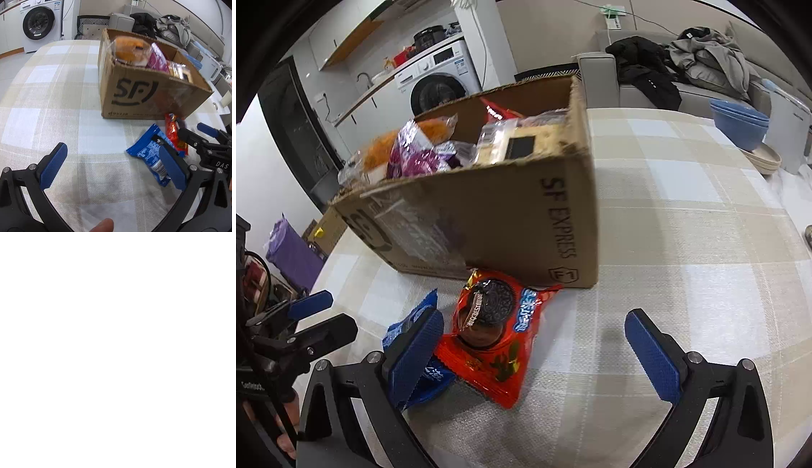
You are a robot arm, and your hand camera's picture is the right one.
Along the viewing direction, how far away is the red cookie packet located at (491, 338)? 11.8 cm
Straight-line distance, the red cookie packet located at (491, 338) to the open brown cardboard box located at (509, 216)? 7.0 cm
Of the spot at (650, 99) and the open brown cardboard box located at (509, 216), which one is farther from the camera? the spot at (650, 99)
